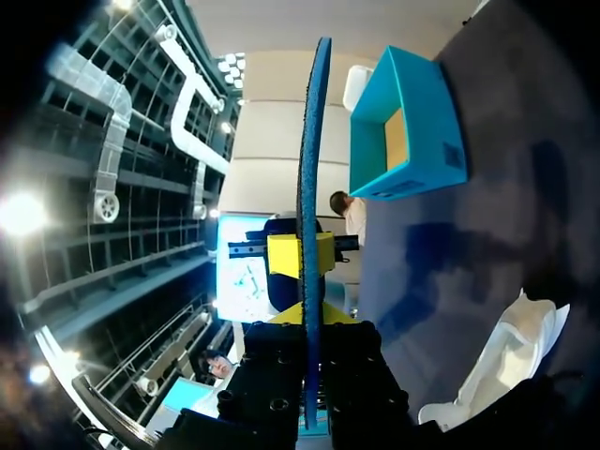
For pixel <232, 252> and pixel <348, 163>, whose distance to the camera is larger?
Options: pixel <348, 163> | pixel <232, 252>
pixel <348, 163>
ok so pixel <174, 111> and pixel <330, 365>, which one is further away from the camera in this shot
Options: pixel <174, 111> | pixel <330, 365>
pixel <174, 111>
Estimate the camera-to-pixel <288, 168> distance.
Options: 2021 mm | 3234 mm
2021 mm
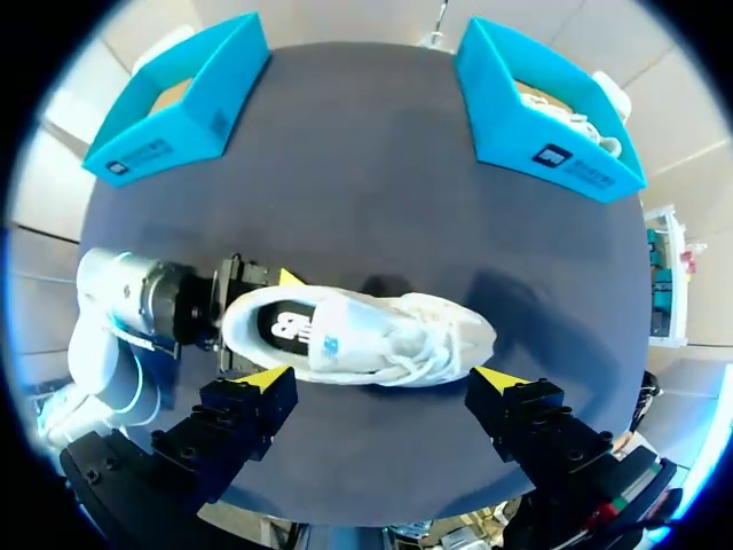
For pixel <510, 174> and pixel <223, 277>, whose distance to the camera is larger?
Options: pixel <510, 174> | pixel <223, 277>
pixel <510, 174>
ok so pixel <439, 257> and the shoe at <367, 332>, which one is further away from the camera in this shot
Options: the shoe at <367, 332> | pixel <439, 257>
pixel <439, 257>
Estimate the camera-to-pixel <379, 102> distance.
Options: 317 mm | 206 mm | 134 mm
317 mm
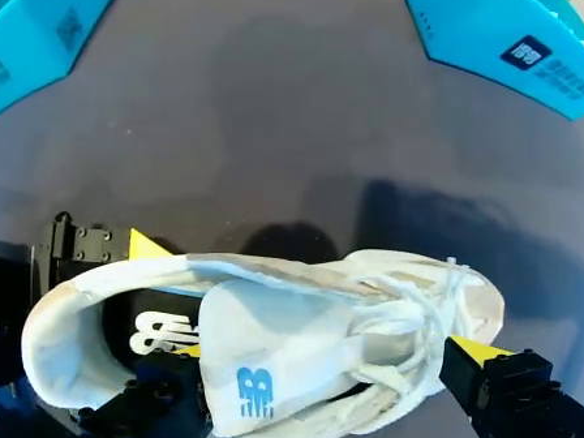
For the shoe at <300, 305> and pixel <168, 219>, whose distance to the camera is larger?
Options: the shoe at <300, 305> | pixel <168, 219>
pixel <168, 219>
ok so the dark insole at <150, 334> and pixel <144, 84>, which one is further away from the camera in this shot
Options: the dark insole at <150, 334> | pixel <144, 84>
pixel <144, 84>
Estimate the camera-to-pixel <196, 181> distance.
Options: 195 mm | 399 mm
195 mm
